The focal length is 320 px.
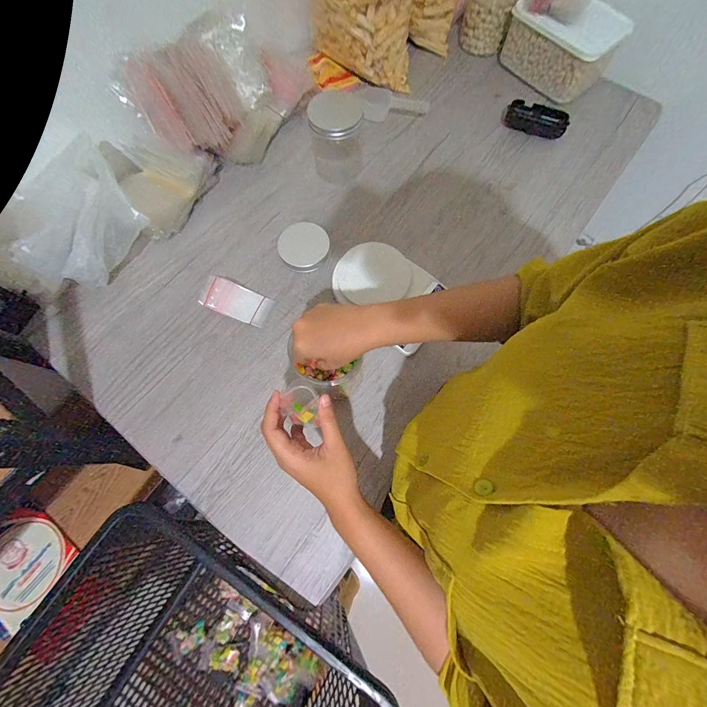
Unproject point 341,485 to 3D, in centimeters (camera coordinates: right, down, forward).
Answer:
(-1.2, 12.6, 31.0)

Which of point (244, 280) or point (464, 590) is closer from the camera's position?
point (464, 590)

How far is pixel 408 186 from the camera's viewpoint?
0.588 metres

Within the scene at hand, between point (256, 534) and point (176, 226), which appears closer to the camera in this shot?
point (256, 534)

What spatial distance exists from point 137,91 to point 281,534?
0.664m

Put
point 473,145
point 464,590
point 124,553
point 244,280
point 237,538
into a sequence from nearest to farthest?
point 464,590 → point 237,538 → point 244,280 → point 473,145 → point 124,553

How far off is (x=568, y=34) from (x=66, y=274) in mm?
948

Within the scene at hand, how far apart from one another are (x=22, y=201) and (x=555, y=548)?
26.86 inches

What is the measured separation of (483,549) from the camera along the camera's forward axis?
18.8cm

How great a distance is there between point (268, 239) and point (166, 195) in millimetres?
184

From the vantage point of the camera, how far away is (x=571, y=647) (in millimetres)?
147

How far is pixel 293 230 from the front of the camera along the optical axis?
1.823 feet

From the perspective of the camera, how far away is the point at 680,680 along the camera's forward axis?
0.368 ft

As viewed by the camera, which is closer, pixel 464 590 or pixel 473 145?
pixel 464 590

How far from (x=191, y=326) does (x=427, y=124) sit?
582 millimetres

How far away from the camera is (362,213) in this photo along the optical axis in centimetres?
58.0

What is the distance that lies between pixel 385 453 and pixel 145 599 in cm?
62.5

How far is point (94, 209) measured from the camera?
0.492 meters

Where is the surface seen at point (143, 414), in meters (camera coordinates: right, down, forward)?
(-0.313, 0.091, 0.483)

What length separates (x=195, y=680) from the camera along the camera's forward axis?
24.26 inches

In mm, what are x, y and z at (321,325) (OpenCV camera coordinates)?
(-33, -29, 333)

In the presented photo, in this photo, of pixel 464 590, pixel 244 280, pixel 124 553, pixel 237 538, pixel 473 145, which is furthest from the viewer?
pixel 124 553

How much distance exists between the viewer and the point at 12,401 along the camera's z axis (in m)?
0.413
